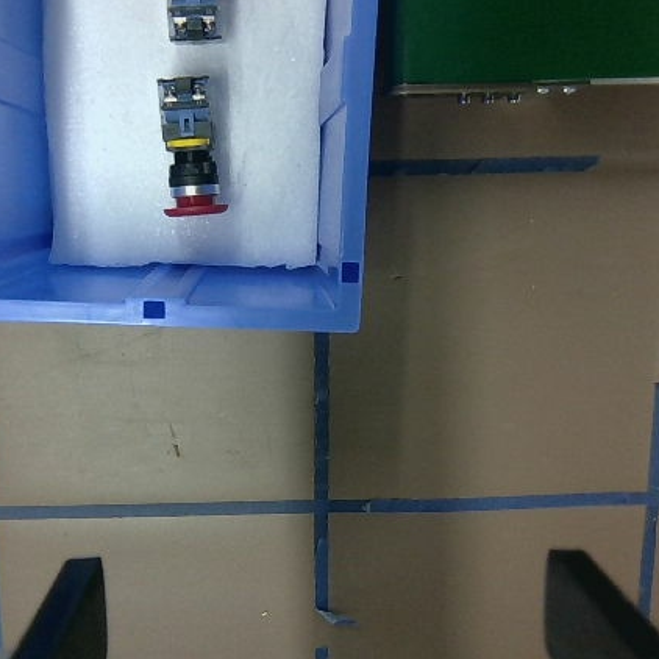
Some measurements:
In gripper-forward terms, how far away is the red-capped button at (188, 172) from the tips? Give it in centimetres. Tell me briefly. About 27.2 centimetres, forward only.
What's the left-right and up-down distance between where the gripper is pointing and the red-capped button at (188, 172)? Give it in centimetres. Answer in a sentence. Move the gripper 5.6 centimetres to the left and 11.1 centimetres up.
